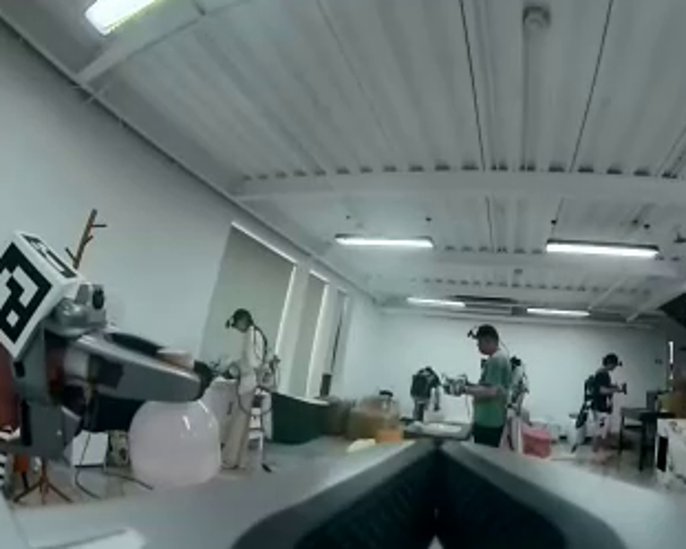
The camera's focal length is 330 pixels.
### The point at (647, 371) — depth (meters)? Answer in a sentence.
The point at (647, 371) appears at a camera distance of 3.901 meters.

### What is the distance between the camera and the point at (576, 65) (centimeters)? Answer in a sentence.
The point at (576, 65) appears at a camera distance of 136.3 centimeters.

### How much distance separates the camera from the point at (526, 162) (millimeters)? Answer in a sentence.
From the lens, the point at (526, 162) is about 2298 millimeters away.

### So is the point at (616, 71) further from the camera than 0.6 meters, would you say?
Yes.

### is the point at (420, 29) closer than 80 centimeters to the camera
No.

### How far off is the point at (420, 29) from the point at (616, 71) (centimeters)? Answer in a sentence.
In the real scene, the point at (616, 71) and the point at (420, 29) are separated by 112.8 centimeters, point to point.

